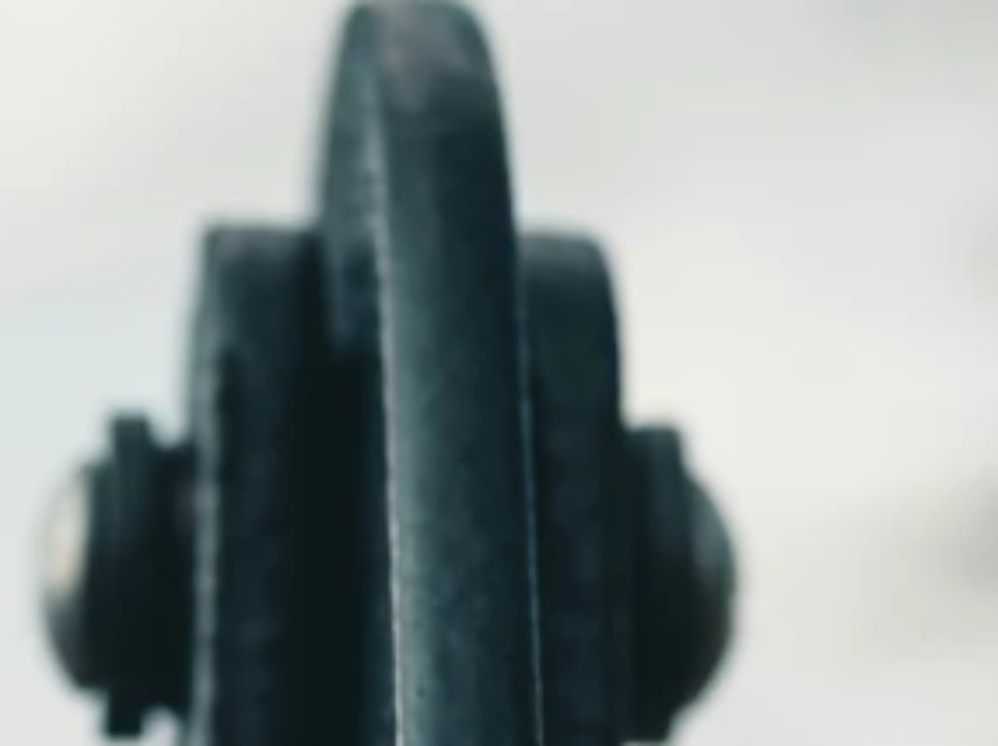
Query: Find the depth of the bolt head at (124,576). Tell me briefly.
Result: Seen from the camera, the bolt head at (124,576) lies at a depth of 17.8 inches.
Query: I need the length of the bolt head at (124,576). Tell me briefly.
Result: The real-world length of the bolt head at (124,576) comes to approximately 0.9 inches.
